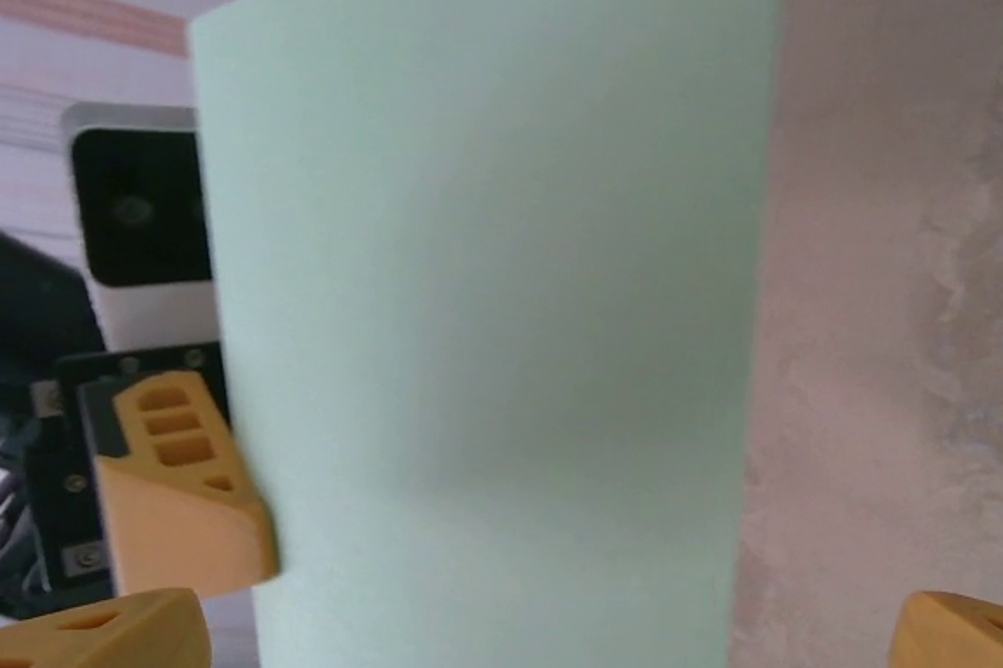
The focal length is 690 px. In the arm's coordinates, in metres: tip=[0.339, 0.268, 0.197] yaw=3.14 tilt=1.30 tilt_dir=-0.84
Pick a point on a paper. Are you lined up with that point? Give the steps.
Paper: at (484, 173)
Going straight down, the gripper lands: right of the picture
Error right in the picture ≈ 0.014 m (measured in the arm's xy plane; from this camera angle, the point appears left of the landing spot)
Error up in the picture ≈ 0.059 m
Picture right, in the arm's axes = (cos(yaw), sin(yaw)) = (cos(3.14), sin(3.14)) = (-1.000, 0.002)
Picture up, in the arm's axes = (-sin(yaw), cos(yaw)) = (-0.002, -1.000)
Move = error right · picture right + error up · picture up = 0.014 · (-1.000, 0.002) + 0.059 · (-0.002, -1.000) = (-0.014, -0.059) m
New position = tip + move = (0.339, 0.268) + (-0.014, -0.059) = (0.325, 0.209) m
Distance to move = √((-0.014)² + (-0.059)²) = 0.061 m
Lined up (within 0.02 m)? 0.061 ≥ 0.02, so no
